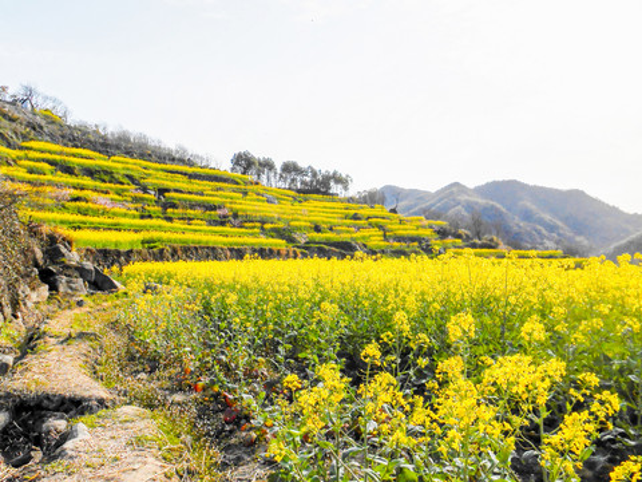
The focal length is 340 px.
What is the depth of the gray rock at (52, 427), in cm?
350.2
